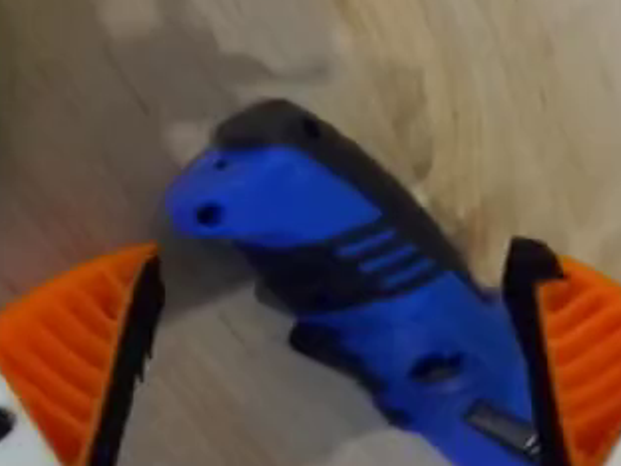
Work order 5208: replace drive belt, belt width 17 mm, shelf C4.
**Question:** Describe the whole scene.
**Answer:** A blue and black object that looks like a handheld tool lies on a surface that looks like light wood. Orange gripper fingers with black edges reach in from the left and right. The picture is rather blurry.

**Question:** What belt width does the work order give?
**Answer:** The work order gives a belt width of 17 mm.

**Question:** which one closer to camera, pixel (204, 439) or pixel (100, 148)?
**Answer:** Pixel (100, 148)

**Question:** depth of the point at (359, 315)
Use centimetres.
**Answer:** 20.0 centimeters

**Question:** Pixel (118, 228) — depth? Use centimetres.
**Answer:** 19.5 centimeters

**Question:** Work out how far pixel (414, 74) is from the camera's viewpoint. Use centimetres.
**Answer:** 22.5 centimeters

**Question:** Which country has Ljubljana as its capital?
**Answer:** Slovenia

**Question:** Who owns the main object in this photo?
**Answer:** The photo can't show that.

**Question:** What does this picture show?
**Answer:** It shows a blurry close view of a blue and black tool-like object between two orange gripper fingers.

